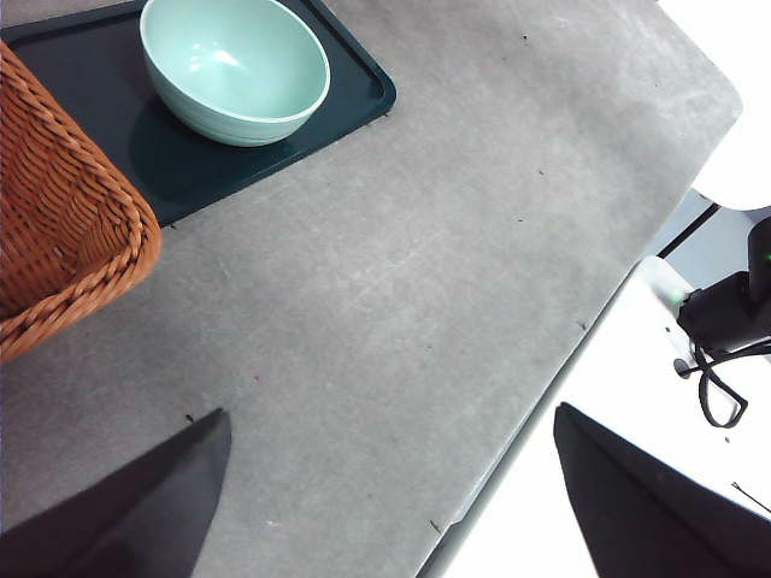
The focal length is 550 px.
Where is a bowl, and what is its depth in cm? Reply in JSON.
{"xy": [239, 66], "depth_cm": 41.7}
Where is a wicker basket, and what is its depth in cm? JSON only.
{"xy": [78, 229], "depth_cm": 29.1}
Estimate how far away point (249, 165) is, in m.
0.391
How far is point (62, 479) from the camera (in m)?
0.267
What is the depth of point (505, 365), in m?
0.414
